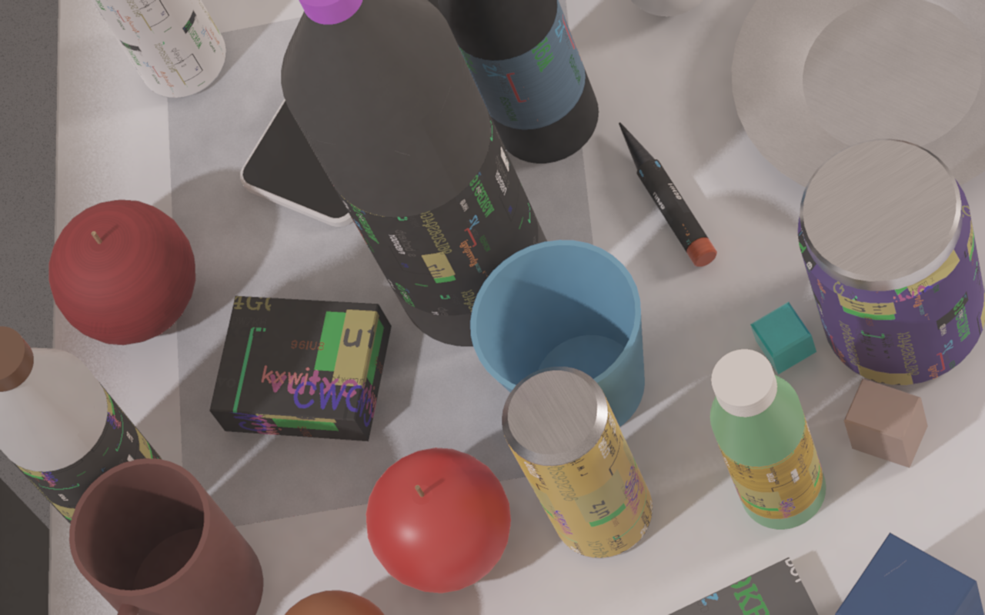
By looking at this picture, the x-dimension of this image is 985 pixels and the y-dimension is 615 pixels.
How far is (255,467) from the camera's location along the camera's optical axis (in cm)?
164.6

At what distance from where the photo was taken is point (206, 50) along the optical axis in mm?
1738

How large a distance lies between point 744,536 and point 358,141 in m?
0.304

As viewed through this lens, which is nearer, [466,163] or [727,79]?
[466,163]

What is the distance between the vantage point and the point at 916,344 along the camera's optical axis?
1.533 meters

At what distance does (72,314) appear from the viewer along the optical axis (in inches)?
65.09

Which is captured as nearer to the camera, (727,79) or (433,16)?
(433,16)

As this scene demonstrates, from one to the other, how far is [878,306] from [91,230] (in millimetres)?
442

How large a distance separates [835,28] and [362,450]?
0.355 meters

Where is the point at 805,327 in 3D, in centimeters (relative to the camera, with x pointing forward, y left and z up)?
(158.3, -16.5, -1.1)

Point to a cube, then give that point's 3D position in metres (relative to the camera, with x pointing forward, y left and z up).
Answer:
(783, 337), at (1.583, -0.153, -0.016)

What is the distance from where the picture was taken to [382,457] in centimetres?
163.2

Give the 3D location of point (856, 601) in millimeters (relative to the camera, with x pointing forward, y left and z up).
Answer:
(1482, -179, -145)

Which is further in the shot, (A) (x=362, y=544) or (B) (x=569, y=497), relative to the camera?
(A) (x=362, y=544)

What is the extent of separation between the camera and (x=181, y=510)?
1.611 m

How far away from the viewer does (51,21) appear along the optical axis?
2971mm

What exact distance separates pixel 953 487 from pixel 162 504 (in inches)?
16.39

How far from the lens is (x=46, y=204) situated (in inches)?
113.29

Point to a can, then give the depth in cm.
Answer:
[577,461], 146.4 cm
